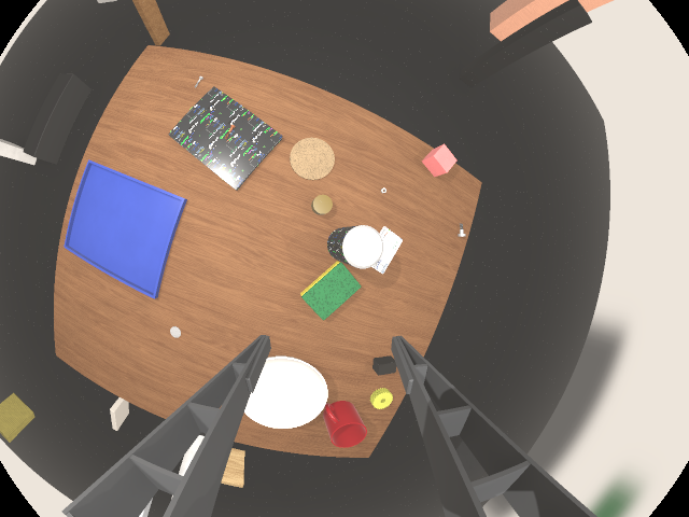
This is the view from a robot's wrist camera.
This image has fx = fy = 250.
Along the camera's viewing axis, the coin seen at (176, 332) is 40.8 cm out.
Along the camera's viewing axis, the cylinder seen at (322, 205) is 44.6 cm out.
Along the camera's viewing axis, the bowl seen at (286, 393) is 48.0 cm out.
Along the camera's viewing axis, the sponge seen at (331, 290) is 46.0 cm out.
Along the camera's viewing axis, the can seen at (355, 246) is 36.7 cm out.
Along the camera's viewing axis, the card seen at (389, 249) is 51.5 cm out.
